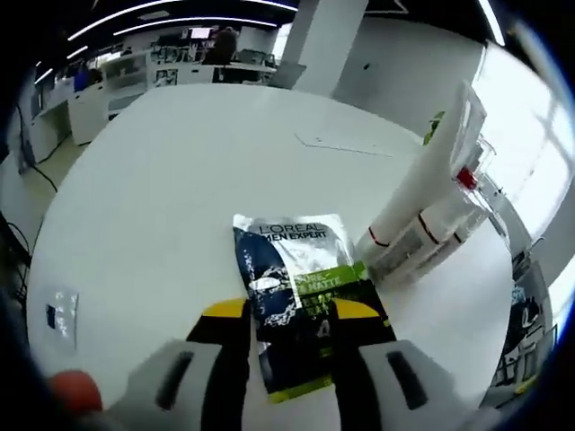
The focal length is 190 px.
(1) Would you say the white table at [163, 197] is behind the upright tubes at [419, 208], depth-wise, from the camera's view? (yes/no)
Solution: yes
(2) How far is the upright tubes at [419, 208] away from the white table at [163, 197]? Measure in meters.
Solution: 0.24m
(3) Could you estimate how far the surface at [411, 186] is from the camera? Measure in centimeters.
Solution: 12cm
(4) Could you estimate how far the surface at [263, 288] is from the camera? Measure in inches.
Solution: 5in
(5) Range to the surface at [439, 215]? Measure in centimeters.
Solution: 10cm
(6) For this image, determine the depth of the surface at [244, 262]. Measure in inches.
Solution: 6in
